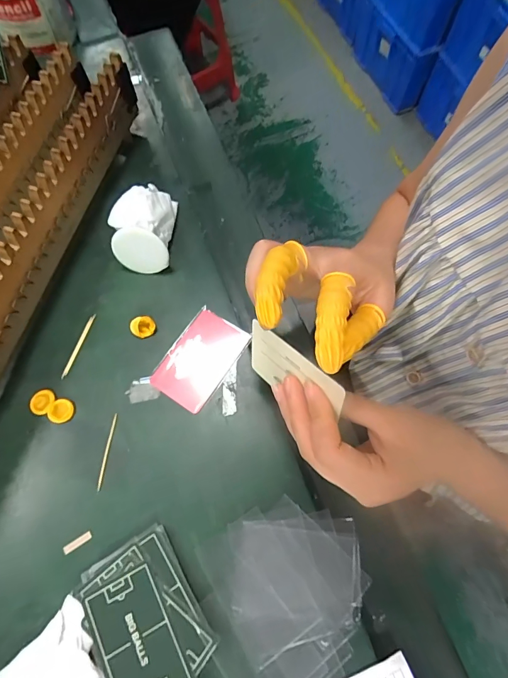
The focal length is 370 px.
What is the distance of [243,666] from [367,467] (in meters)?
0.175

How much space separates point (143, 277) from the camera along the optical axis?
0.371 m

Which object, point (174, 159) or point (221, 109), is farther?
point (221, 109)

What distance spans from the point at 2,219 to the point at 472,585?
4.302 feet

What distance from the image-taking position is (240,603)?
0.273 m

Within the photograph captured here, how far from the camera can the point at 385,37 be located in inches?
53.62

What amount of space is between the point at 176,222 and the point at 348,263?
0.696ft

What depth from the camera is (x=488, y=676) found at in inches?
34.13

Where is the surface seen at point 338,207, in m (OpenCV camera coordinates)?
(0.298, -0.462, 1.313)

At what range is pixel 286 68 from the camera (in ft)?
5.034

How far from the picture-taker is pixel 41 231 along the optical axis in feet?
1.068

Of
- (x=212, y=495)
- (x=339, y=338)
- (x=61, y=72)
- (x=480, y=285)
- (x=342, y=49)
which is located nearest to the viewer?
(x=339, y=338)

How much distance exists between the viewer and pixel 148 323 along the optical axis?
0.343 metres

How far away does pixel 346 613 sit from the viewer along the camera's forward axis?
272 mm

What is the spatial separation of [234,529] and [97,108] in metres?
0.396

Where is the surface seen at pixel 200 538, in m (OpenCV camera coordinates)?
(-0.041, 0.153, 0.287)

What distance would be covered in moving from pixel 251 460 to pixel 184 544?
0.262 feet

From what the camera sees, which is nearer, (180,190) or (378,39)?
(180,190)

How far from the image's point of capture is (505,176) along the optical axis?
0.231 metres

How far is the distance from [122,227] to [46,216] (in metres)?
0.064

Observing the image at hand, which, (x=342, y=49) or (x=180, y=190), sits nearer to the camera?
(x=180, y=190)

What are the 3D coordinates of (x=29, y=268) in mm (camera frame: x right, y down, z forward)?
(-194, -61, 322)

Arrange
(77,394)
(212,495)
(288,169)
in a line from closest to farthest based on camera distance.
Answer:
(212,495) → (77,394) → (288,169)
